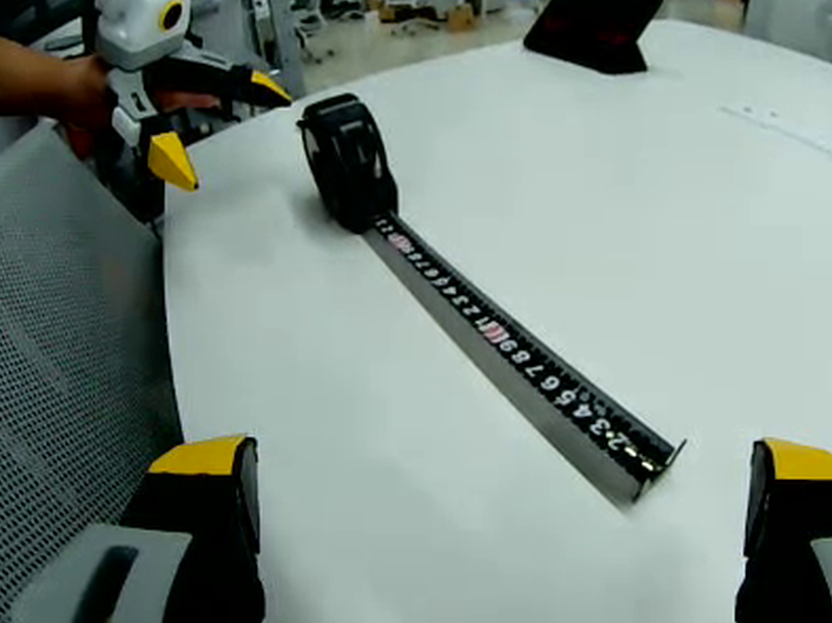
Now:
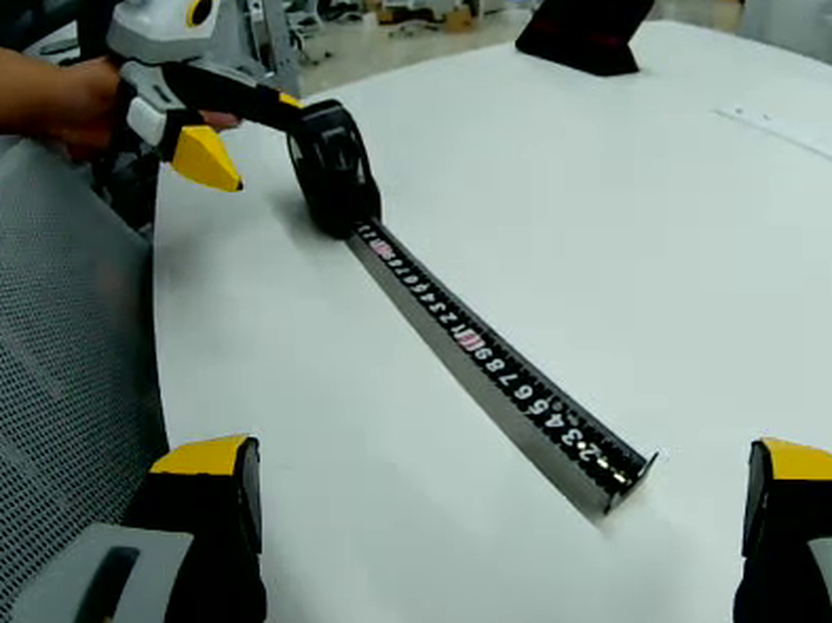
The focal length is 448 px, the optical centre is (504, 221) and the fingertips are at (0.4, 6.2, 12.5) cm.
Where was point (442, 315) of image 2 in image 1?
[465, 308]
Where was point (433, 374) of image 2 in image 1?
[455, 367]
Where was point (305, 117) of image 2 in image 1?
[321, 111]
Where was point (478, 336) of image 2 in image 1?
[502, 328]
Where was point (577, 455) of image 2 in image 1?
[606, 444]
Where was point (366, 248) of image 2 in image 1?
[384, 241]
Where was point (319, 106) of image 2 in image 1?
[336, 100]
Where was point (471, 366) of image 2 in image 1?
[497, 358]
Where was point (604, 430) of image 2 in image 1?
[631, 419]
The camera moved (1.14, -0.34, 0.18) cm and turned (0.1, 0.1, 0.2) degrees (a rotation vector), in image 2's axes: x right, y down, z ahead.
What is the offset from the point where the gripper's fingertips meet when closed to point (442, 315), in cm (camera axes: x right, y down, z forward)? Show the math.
In image 1: (465, 308)
Lens distortion: small
With the camera's turn undone = (465, 308) rotated by (-0.1, -0.1, -0.2) degrees = (465, 309)
Shift in x = 465 - 442 = 23 px
Pixels from centre = 465 - 504 = -39 px
Depth = (focal length · move right - pixels from centre · move ahead) / shift = (448 · 1.14 - (-39) · 0.18) / 23 = (510.72 - (-7.02)) / 23 = 517.74 / 23 = 22.5 cm
Right of the camera ≈ -3.2 cm
Down from the camera ≈ 4.9 cm
Offset = (right, down, depth) - fingertips = (-3.2, 4.9, 22.5) - (0.4, 6.2, 12.5) = (-3.6, -1.3, 10.0) cm
Between the fingers? no
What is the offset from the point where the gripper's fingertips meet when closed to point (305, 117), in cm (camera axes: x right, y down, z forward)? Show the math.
In image 1: (321, 111)
Lens distortion: too large to triangulate
Estimated depth ≈ 28.1 cm
Right of the camera ≈ -13.7 cm
Down from the camera ≈ -7.2 cm
Offset = (right, down, depth) - fingertips = (-13.7, -7.2, 28.1) - (0.4, 6.2, 12.5) = (-14.1, -13.4, 15.6) cm
Between the fingers? no
